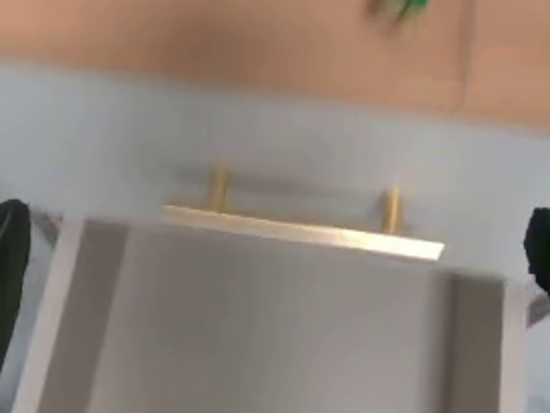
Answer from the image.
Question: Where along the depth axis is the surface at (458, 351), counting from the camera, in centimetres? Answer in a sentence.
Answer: That's 55.5 cm.

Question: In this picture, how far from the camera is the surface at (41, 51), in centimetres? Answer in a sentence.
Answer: I'd say 21.7 cm.

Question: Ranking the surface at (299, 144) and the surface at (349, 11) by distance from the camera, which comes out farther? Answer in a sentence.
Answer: My answer is the surface at (299, 144).

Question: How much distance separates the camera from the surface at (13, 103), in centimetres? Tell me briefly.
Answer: Somewhere near 27.8 cm.

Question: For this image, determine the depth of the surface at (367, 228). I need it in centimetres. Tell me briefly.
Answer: Estimated at 34.9 cm.

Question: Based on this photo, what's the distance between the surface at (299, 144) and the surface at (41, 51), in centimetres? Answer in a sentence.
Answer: It comes to 10.8 cm.

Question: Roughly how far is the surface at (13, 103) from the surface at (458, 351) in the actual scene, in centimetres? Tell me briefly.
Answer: Roughly 41.7 cm in a straight line.

